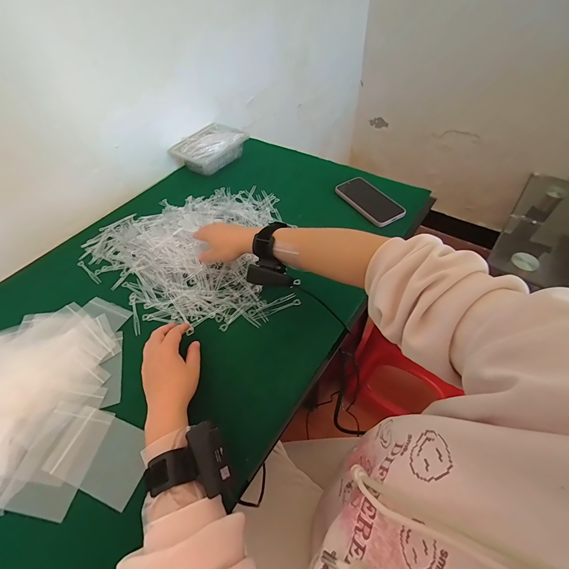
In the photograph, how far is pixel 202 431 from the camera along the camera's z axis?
0.329m

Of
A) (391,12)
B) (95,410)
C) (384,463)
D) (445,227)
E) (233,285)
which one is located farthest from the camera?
(445,227)

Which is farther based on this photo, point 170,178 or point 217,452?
point 170,178

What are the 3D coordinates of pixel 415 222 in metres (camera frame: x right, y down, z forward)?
(0.271, -0.128, 0.619)

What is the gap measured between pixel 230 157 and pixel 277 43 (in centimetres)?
43.1

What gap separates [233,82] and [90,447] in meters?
0.919

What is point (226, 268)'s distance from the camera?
55.6 centimetres

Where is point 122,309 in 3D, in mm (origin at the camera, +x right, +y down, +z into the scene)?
(-281, 44, 519)

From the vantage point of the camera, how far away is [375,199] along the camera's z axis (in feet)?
2.136

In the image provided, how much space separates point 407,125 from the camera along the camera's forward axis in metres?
1.396

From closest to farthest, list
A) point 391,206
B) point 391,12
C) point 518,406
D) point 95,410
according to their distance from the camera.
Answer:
1. point 518,406
2. point 95,410
3. point 391,206
4. point 391,12

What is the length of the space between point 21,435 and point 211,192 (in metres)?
0.555

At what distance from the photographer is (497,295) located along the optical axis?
25.5 cm

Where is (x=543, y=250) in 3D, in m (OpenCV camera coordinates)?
(1.141, -0.151, 1.313)

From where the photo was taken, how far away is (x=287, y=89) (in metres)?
1.011

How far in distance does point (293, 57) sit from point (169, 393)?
1.078 m

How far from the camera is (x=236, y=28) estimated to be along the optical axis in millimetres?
794

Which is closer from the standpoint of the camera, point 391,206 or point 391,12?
point 391,206

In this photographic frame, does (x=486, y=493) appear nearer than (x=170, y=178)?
Yes

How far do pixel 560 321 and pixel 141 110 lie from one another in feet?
2.664

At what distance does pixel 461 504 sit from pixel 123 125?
0.823 m

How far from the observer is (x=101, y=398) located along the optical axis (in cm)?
42.3

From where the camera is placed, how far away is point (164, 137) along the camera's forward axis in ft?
2.426
